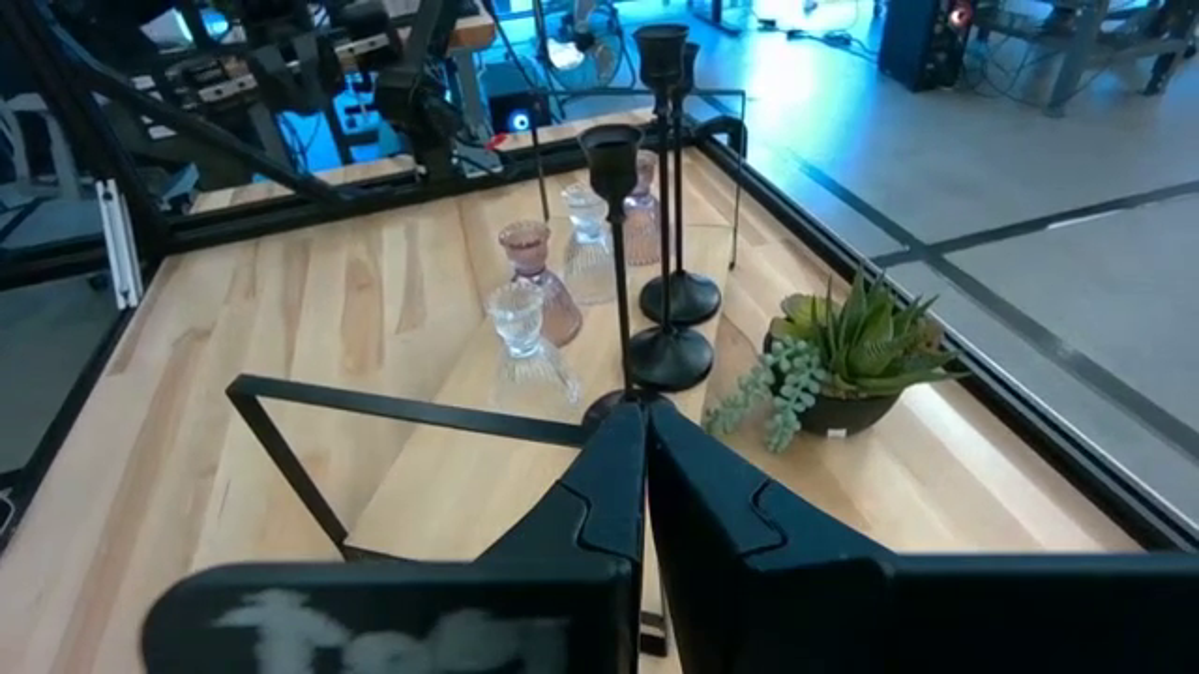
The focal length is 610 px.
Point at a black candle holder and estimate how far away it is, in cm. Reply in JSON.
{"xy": [694, 302], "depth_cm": 49.7}
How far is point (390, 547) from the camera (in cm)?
36.0
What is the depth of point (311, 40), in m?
0.542
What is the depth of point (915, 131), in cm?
284.0
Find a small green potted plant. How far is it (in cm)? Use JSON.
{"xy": [855, 349], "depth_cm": 39.0}
